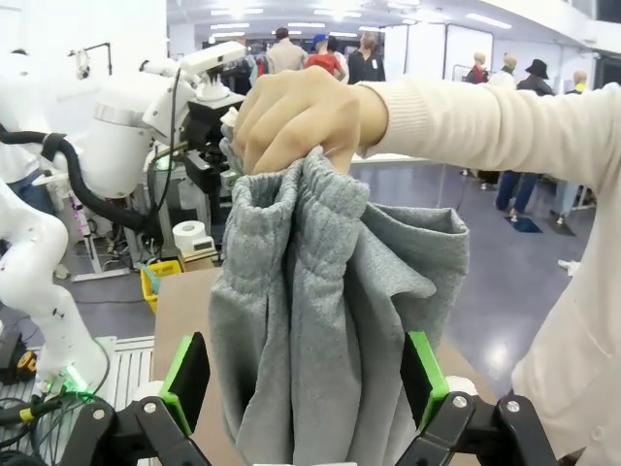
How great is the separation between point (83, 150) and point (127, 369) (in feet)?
1.91

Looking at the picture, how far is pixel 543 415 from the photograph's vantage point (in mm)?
461

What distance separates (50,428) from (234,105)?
77.9 centimetres

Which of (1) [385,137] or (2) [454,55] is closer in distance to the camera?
(1) [385,137]

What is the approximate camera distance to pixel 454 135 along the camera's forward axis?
308mm

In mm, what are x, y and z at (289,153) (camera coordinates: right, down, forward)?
(-12, -53, 201)

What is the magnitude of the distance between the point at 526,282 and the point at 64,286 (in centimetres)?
343.0

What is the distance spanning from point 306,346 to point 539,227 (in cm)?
362.2

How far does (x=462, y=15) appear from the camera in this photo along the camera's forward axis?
4.73 metres

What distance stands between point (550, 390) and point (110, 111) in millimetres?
778

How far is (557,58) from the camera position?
167.27 inches

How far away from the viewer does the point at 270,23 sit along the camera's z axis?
215.18 inches

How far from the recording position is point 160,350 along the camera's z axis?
646 mm

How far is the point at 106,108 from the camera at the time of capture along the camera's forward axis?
0.37 metres

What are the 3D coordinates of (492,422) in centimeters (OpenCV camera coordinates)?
(5.4, 5.3, 8.4)

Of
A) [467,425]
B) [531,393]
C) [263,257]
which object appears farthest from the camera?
[531,393]

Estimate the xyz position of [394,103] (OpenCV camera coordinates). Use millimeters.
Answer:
(71, -119, 277)

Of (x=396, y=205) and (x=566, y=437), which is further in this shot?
(x=396, y=205)

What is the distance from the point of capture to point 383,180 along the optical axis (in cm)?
407.6

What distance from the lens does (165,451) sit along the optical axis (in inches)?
2.98

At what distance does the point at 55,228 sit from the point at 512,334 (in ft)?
7.22

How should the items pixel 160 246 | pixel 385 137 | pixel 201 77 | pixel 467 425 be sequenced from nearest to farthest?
pixel 467 425
pixel 385 137
pixel 201 77
pixel 160 246

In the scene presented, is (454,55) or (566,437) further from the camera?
(454,55)
